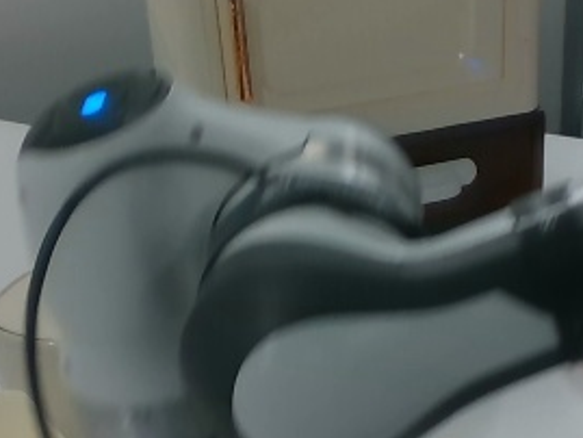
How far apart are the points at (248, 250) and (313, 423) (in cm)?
7.4
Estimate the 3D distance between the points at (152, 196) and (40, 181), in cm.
4.8
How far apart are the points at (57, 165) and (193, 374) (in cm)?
10.8
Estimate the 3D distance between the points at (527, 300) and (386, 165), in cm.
11.9
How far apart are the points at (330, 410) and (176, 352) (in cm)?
12.4
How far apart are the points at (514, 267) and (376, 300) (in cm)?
5.1
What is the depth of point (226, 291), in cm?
49.4
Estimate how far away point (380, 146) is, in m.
0.59
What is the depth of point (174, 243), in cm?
56.6
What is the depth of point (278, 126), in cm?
58.0
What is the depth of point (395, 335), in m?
0.48
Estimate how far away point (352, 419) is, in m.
0.49
